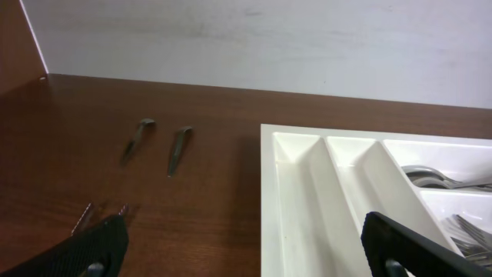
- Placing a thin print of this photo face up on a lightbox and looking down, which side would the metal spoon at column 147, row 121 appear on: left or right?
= left
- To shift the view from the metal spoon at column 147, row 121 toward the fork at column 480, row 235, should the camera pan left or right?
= right
